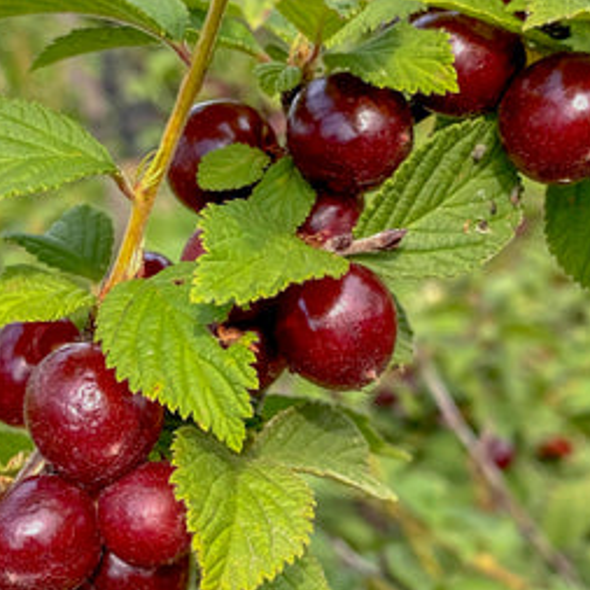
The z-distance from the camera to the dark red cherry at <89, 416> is 14.2 cm.
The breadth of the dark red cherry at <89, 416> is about 1.5 cm.
